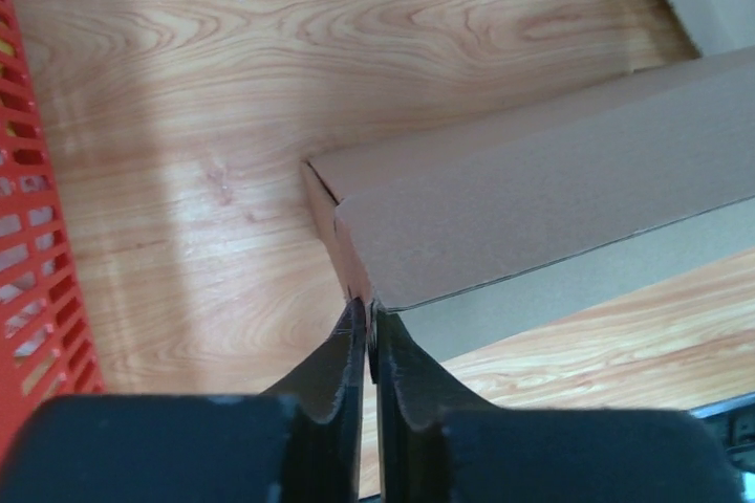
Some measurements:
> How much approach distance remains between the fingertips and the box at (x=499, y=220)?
0.5 in.
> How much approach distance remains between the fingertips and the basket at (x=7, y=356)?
0.3 in.
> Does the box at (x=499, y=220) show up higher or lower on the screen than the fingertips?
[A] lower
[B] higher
[B] higher
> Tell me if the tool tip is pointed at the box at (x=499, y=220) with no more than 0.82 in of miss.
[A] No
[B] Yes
[A] No
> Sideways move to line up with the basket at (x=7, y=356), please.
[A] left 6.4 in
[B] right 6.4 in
[A] left 6.4 in
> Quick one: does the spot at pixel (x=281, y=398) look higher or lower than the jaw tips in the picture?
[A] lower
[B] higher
[A] lower
